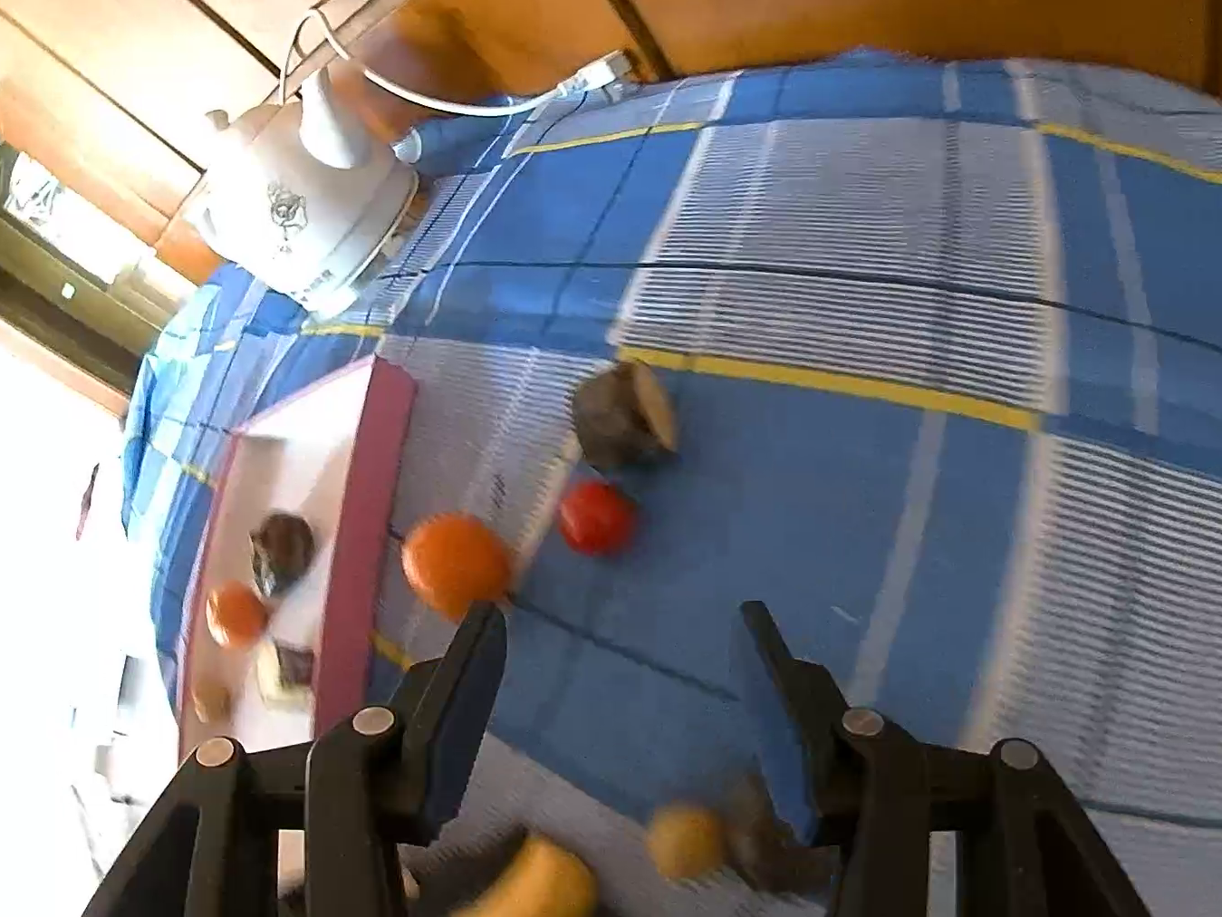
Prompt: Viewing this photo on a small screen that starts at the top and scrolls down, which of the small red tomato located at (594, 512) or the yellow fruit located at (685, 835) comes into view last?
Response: the yellow fruit

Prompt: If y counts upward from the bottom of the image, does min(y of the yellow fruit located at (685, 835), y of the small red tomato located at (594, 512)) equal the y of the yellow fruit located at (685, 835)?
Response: yes

